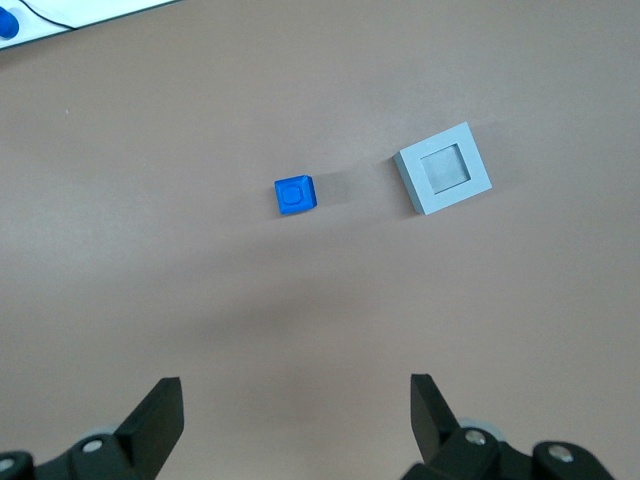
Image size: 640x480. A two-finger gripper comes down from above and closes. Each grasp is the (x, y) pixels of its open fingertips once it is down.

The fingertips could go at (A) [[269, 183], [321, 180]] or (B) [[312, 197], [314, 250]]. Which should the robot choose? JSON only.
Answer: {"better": "A", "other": "finger_hits_object"}

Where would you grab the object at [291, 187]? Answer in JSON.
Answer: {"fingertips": [[273, 199], [321, 190]]}

